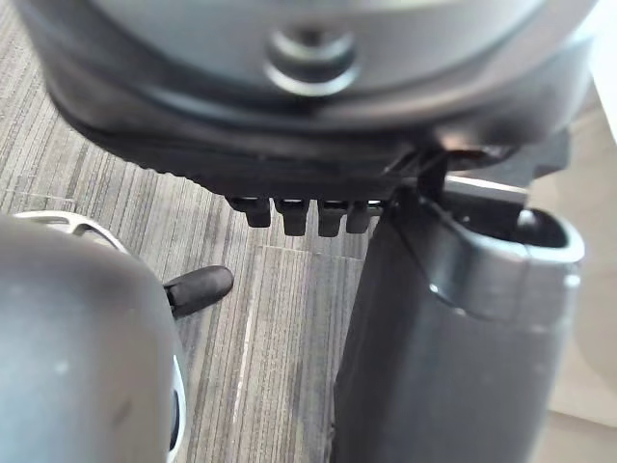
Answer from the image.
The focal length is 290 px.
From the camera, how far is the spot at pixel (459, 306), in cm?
Its depth is about 4.2 centimetres.

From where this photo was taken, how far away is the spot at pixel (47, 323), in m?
That's 0.092 metres.

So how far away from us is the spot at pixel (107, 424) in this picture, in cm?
Around 9.4 centimetres.

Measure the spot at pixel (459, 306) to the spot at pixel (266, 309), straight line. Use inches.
Close to 22.2 inches.

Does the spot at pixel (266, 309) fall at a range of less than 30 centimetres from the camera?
no

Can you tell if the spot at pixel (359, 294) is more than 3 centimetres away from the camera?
yes

